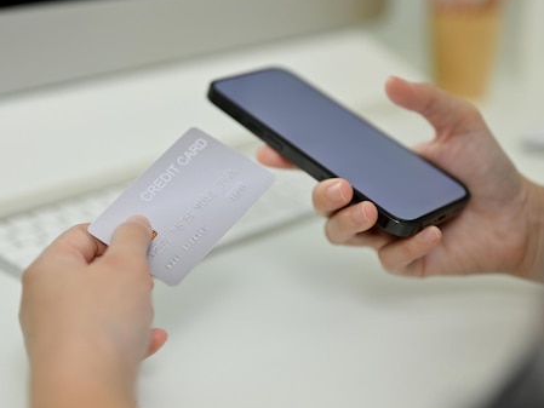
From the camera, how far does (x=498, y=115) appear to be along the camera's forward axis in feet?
2.84

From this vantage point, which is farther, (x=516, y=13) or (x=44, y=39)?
(x=516, y=13)

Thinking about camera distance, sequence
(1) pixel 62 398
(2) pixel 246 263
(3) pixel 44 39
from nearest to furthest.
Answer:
(1) pixel 62 398 → (2) pixel 246 263 → (3) pixel 44 39

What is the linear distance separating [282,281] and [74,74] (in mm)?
292

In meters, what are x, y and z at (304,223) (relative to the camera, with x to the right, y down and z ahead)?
(0.02, 0.01, 0.61)

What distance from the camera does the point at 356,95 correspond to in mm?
802

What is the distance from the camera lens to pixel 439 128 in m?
0.55

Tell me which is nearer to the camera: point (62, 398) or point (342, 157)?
point (62, 398)

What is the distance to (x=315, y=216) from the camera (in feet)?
2.02

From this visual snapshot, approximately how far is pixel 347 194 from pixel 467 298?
4.7 inches

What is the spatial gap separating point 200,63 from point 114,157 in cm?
20

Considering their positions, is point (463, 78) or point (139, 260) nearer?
point (139, 260)

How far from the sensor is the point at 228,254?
56cm

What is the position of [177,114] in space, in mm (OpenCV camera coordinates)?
(-80, -76, 691)

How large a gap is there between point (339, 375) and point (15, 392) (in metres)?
0.17

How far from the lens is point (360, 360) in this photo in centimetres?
45

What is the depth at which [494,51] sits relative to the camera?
986 millimetres

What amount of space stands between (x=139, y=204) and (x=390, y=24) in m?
0.65

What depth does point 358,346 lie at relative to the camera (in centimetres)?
46

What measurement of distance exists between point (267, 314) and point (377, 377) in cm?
8

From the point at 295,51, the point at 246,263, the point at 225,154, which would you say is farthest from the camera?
the point at 295,51

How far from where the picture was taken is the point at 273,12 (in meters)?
0.83

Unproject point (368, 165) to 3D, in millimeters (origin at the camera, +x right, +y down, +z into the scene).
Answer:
(59, -24, 503)
